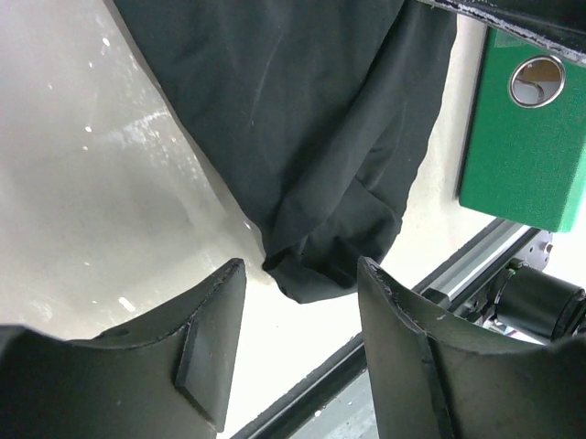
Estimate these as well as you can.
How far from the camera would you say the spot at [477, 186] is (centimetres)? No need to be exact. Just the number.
25
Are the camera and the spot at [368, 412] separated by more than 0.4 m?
no
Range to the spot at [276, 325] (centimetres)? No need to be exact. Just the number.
20
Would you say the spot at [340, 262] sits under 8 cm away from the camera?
no
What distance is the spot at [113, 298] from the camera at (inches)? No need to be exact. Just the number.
6
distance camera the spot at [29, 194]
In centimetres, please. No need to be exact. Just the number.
12
